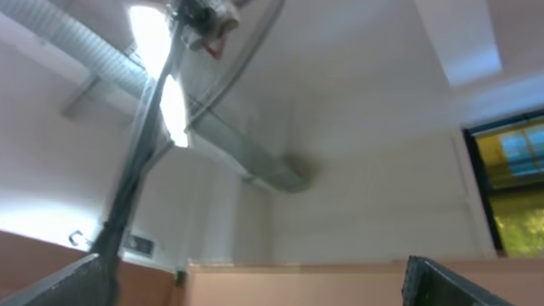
**Question:** What's the distance between point <11, 160> and the duct near <245, 147> (feet)? If something is missing from the image, reply "skip".
**Answer:** 5.5

**Question:** When you look at this picture and think about how far things are from the camera, which would you say is nearer, point <318, 124> or point <475, 8>?
**Answer:** point <475, 8>

**Question:** I'm wondering how far point <128, 46> is from point <317, 58>. (Unit: feet)
**Answer:** 4.5

